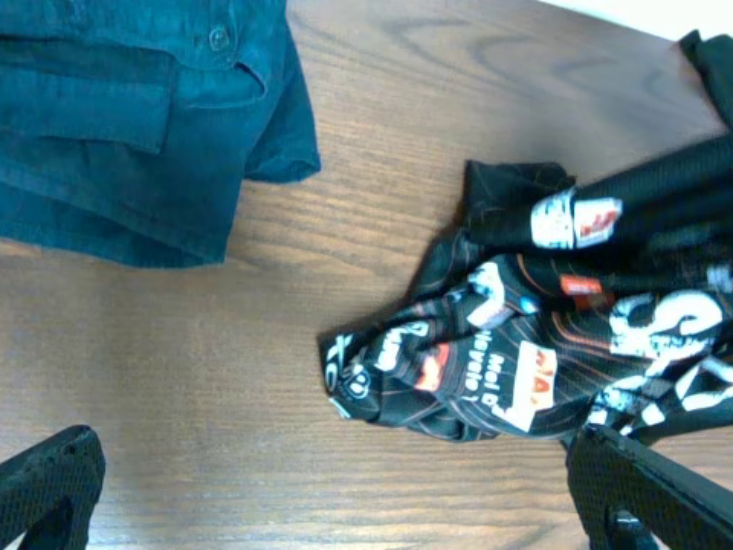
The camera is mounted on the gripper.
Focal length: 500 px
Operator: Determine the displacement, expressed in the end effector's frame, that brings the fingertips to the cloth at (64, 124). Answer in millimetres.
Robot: Move 155 mm left, 27 mm up and 217 mm forward.
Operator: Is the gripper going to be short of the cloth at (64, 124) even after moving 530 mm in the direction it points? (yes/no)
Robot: no
